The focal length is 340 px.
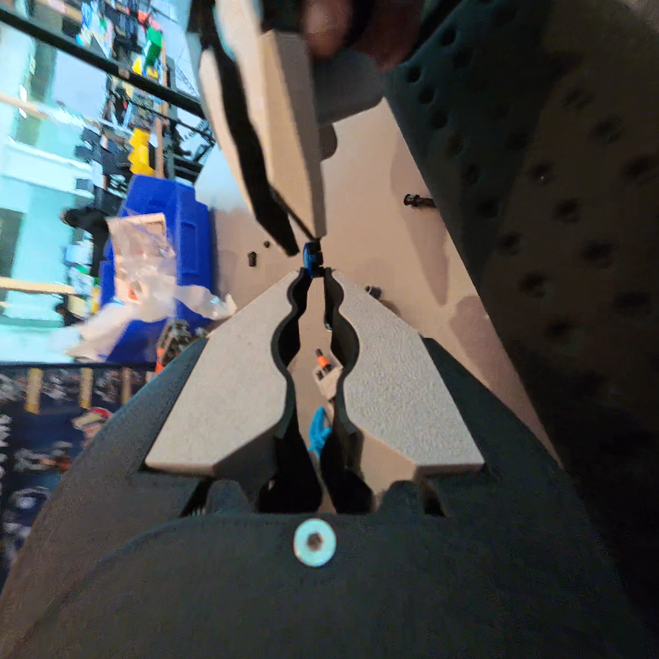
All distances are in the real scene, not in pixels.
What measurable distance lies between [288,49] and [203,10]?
0.224 ft

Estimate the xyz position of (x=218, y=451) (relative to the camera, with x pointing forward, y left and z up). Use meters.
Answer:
(0.067, 0.022, -0.023)

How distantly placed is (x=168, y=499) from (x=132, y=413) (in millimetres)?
23

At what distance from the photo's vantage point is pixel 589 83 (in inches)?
5.31

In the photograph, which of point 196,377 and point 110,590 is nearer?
point 110,590

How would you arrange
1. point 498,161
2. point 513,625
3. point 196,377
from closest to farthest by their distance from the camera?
1. point 513,625
2. point 196,377
3. point 498,161

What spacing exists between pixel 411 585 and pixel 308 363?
0.246m

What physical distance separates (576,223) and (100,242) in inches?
145.65

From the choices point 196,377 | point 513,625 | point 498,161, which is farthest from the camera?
point 498,161

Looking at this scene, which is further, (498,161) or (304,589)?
(498,161)

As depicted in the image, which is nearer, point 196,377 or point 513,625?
point 513,625

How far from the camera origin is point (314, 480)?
265 mm

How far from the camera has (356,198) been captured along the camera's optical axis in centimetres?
26.0

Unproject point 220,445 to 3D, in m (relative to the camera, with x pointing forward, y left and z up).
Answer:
(0.068, 0.022, -0.022)

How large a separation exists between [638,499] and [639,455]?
0.014m

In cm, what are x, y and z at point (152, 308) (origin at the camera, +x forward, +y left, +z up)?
(37.5, 20.2, 2.5)

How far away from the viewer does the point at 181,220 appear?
0.439 metres

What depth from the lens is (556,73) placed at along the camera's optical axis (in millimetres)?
144

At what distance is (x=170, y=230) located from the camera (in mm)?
457

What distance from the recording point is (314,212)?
12.2 cm

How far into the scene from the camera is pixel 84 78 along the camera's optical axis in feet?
12.119

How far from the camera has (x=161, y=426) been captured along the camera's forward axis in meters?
0.071

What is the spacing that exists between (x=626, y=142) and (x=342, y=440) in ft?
0.495
